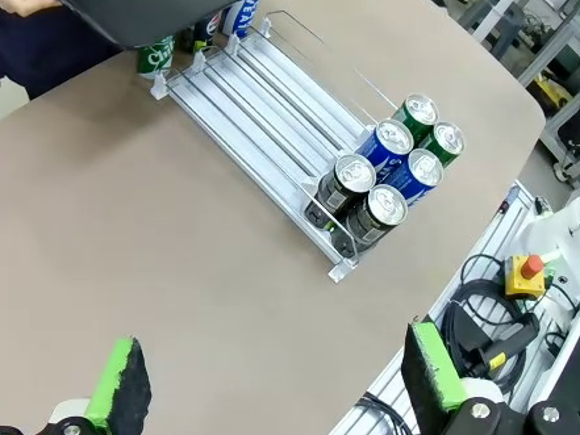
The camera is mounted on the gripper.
Query: Would you say the rounded tan table at column 149, row 284 lies more than 20 centimetres from where the camera is? Answer yes or no.
Result: yes
Query: How far is the spot at pixel column 124, row 118 from me, looking through this camera? Use centimetres. Tell me briefly.
Result: Roughly 62.6 centimetres from the viewpoint.
Query: distance the rounded tan table at column 149, row 284 and the spot at pixel column 242, row 129
Use centimetres. Tell me briefly.
Result: Roughly 26.3 centimetres.
